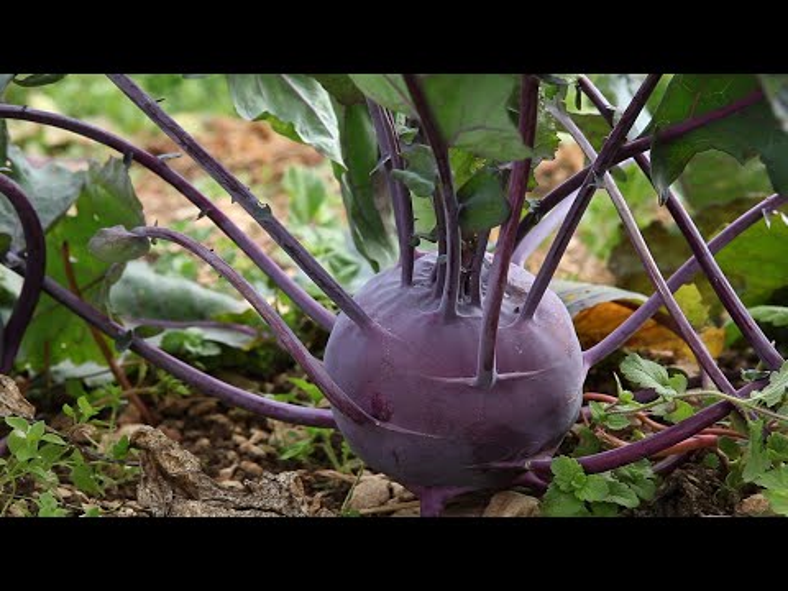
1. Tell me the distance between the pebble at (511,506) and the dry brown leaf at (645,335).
197mm
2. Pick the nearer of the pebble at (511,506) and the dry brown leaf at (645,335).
the pebble
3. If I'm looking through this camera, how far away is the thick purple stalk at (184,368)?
705mm
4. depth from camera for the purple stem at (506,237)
613mm
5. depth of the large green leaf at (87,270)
829mm
